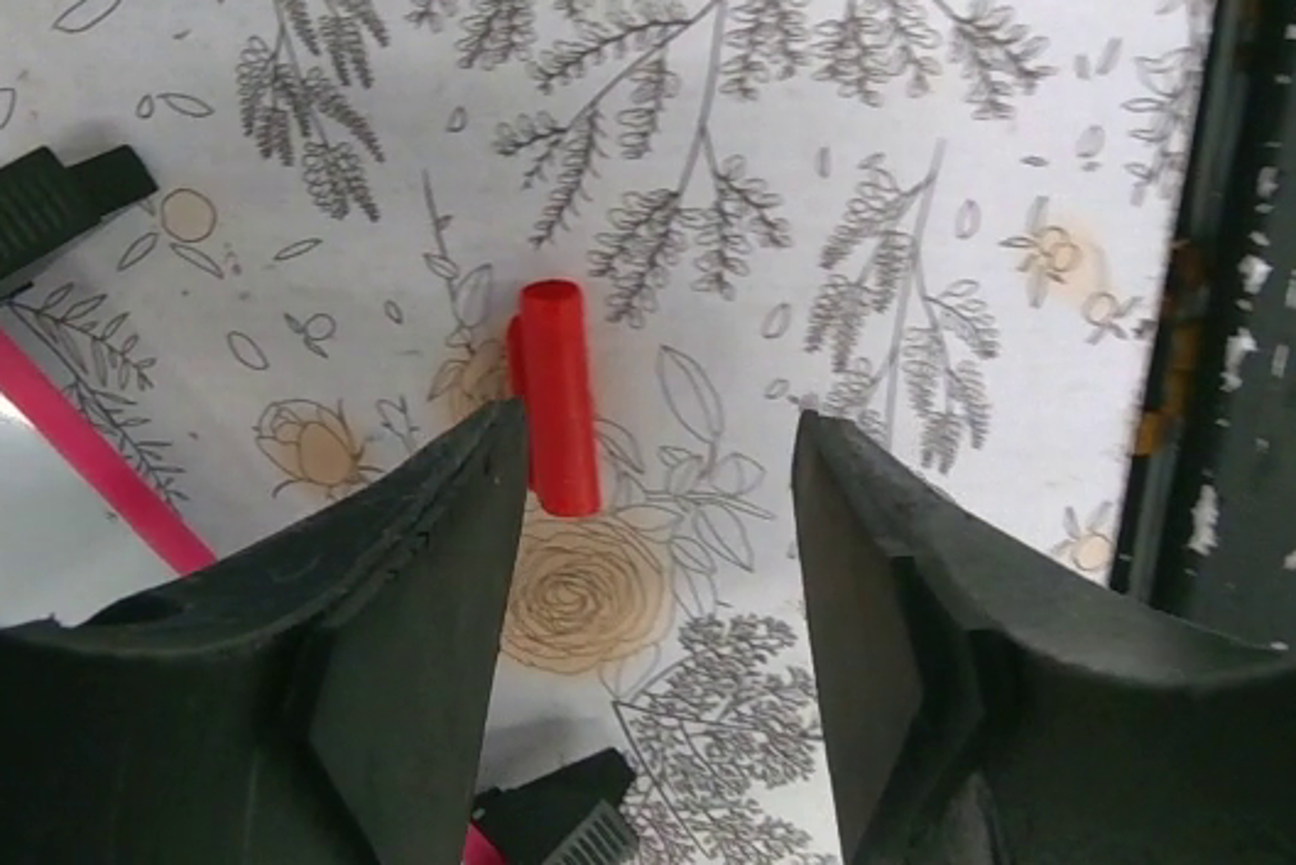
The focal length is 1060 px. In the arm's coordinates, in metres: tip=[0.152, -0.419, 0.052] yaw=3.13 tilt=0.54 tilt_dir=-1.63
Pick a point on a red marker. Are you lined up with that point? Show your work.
Red marker: pixel (550, 339)
Where the gripper would land: (646, 339)
Gap right in the picture ≈ -0.016 m
Gap up in the picture ≈ 0.003 m
Picture right, in the arm's axes = (cos(yaw), sin(yaw)) = (cos(3.13), sin(3.13)) = (-1.000, 0.012)
Picture up, in the arm's axes = (-sin(yaw), cos(yaw)) = (-0.012, -1.000)
Move = gap right × picture right + gap up × picture up = -0.016 × (-1.000, 0.012) + 0.003 × (-0.012, -1.000) = (0.016, -0.003) m
Target = tip + move = (0.152, -0.419) + (0.016, -0.003) = (0.168, -0.422) m
Length of the move = √(0.016² + (-0.003)²) = 0.016 m
Lined up (within 0.02 m)? 0.016 < 0.02, so yes
